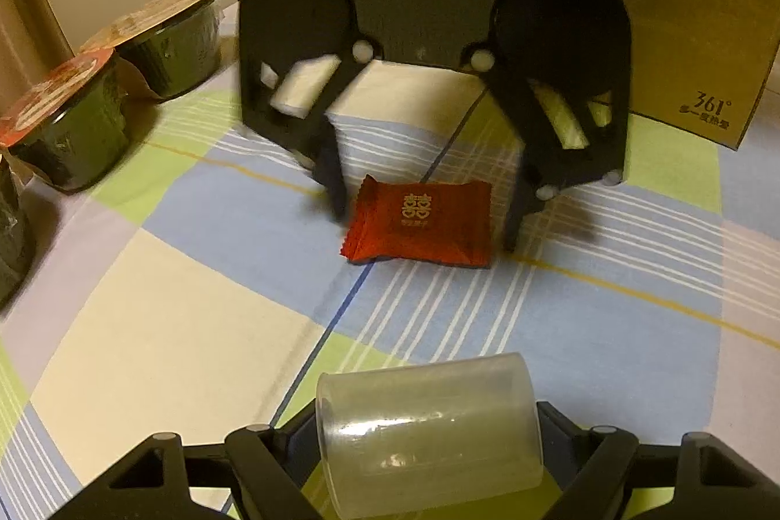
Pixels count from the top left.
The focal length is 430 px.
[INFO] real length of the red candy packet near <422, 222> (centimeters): 6.9
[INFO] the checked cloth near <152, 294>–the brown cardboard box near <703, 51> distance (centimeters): 34.7
